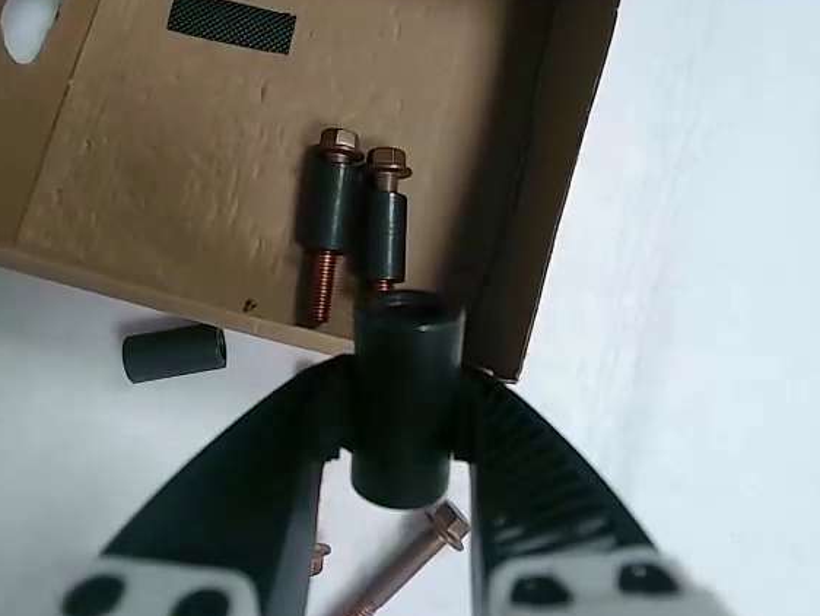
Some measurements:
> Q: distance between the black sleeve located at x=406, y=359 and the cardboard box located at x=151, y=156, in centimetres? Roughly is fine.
The straight-line distance between the black sleeve located at x=406, y=359 and the cardboard box located at x=151, y=156 is 18cm.
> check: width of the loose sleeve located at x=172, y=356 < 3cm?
yes
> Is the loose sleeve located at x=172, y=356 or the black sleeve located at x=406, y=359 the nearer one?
Of the loose sleeve located at x=172, y=356 and the black sleeve located at x=406, y=359, the camera is closer to the black sleeve.
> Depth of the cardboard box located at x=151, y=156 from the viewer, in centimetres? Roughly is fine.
The cardboard box located at x=151, y=156 appears at a camera distance of 26cm.
